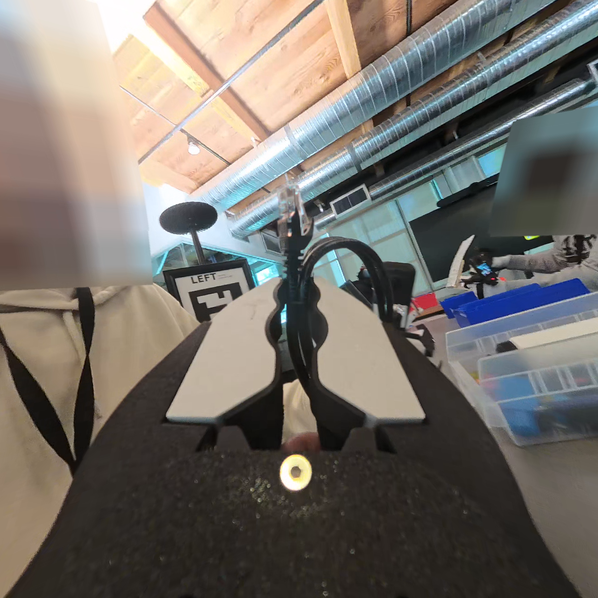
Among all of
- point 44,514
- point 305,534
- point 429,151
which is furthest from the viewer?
point 429,151

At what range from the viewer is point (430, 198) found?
4847 millimetres

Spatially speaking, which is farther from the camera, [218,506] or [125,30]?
[125,30]

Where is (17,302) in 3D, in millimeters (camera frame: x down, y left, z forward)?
(4, 297, 264)

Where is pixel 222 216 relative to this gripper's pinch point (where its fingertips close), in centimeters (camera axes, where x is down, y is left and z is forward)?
(-130.3, 121.8, 387.1)

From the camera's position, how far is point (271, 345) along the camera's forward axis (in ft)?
0.28

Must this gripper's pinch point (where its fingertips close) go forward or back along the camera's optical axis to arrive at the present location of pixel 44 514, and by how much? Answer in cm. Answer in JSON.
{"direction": "forward", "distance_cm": 8.0}

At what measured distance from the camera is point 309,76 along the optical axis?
9.021 feet

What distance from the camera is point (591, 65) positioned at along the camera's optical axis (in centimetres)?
325.0

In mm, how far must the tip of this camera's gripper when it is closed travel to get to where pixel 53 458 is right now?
305

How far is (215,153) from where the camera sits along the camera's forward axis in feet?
10.93

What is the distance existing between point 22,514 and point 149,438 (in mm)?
294

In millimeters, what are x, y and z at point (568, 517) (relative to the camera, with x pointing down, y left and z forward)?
(162, -200, 185)

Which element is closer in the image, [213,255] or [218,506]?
[218,506]

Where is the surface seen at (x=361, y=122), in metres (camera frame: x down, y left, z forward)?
(-1.941, -0.689, 2.756)

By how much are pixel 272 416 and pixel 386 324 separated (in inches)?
2.04

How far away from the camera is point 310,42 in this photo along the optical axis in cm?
242.7

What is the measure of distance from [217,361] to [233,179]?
3450mm

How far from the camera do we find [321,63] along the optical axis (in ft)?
8.72

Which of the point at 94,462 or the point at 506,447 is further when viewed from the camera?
the point at 506,447

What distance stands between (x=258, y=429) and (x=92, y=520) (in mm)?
38

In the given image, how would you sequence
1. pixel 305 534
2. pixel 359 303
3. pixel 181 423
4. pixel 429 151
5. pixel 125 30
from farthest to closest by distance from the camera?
pixel 429 151 → pixel 125 30 → pixel 359 303 → pixel 181 423 → pixel 305 534

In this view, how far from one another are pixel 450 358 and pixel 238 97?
11.052 feet

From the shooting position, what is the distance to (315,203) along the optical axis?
193.13 inches

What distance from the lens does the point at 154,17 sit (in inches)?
71.36

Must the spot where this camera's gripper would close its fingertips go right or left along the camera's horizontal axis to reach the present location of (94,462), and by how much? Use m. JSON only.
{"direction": "left", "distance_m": 0.043}

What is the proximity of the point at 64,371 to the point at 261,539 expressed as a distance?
0.34m
